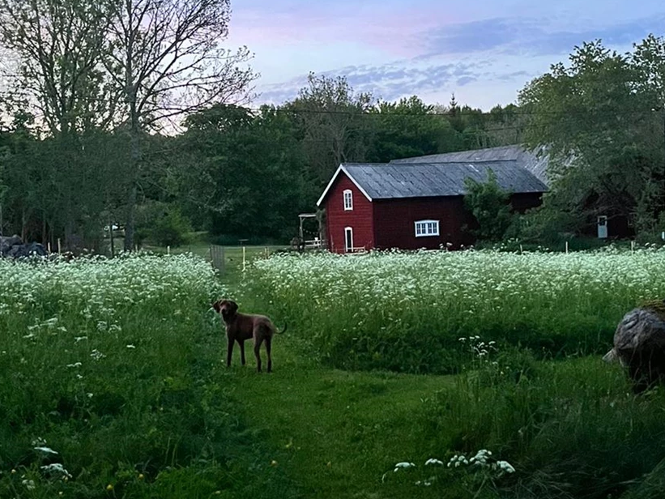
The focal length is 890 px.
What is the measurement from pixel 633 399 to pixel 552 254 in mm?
21320

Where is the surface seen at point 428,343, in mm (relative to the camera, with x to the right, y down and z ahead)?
(1385, 1366, 12923)

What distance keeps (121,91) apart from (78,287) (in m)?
26.9

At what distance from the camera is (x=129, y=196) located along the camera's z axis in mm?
40610

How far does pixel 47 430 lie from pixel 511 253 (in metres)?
21.9

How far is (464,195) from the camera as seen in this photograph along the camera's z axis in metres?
47.6

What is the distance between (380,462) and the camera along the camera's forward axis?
775 cm

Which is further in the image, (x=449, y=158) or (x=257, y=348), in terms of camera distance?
(x=449, y=158)

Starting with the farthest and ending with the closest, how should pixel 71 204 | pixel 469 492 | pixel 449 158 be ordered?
pixel 449 158 → pixel 71 204 → pixel 469 492

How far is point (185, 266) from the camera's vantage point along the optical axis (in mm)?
22453

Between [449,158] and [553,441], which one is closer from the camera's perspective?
[553,441]

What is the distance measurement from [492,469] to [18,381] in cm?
446

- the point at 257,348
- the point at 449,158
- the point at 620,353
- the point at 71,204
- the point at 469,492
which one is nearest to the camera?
the point at 469,492

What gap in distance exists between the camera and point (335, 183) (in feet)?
163

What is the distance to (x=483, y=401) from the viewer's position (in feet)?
26.7

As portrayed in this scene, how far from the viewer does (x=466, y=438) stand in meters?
7.86

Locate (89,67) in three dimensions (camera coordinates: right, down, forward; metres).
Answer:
(-10.89, -8.15, 39.89)

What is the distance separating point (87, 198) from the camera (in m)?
34.7

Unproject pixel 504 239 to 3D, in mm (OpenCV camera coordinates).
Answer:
(8659, -512, 44859)

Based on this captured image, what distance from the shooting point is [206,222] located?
64685 millimetres

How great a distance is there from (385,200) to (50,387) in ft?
125

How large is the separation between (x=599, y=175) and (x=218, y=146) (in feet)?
67.3

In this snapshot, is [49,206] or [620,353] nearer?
[620,353]
